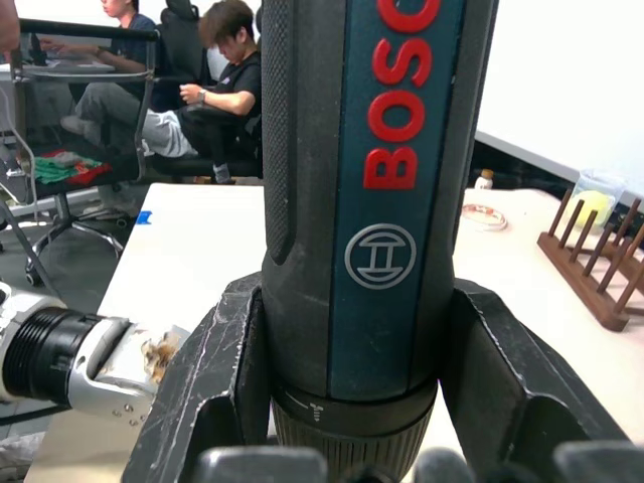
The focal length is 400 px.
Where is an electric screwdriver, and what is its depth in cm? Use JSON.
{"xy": [372, 90], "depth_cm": 5.7}
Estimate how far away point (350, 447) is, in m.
0.079
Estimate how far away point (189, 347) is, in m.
0.065
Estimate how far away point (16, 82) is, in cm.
114.3
